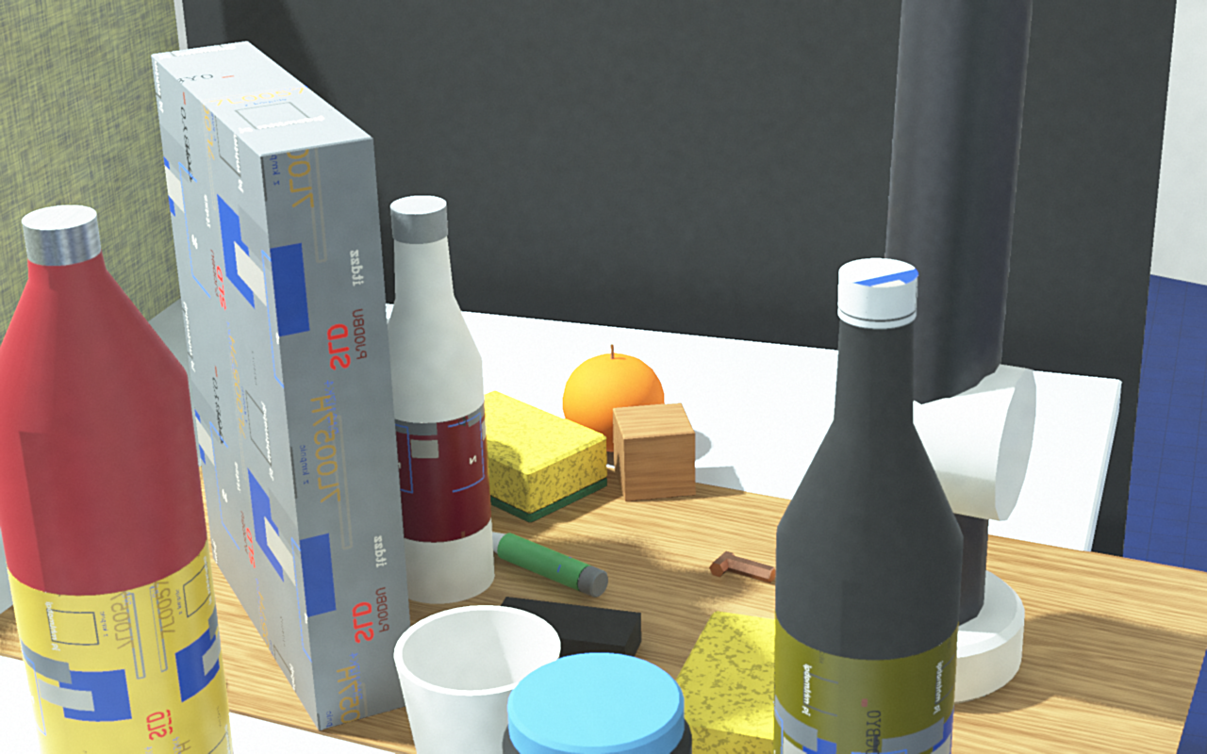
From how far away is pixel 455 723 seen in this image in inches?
34.58

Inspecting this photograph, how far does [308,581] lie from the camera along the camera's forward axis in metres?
0.968

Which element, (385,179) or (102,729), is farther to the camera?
(385,179)

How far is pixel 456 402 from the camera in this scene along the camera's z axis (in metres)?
1.071

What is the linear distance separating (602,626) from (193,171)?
32.4 cm

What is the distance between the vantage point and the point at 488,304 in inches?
62.34

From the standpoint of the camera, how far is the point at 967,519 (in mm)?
991

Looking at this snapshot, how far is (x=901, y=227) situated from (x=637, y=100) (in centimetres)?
55.3

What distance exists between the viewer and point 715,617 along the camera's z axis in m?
1.033

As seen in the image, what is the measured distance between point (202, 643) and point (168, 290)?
718mm

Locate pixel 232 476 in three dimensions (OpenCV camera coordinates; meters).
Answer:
(-0.204, 0.055, 1.071)

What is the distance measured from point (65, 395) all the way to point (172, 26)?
76.9 centimetres

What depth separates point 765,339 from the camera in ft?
4.981

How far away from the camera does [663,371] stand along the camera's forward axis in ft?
4.633

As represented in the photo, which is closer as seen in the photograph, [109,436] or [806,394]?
[109,436]

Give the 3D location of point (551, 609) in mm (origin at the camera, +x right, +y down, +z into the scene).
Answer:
(-29, 128, 1073)
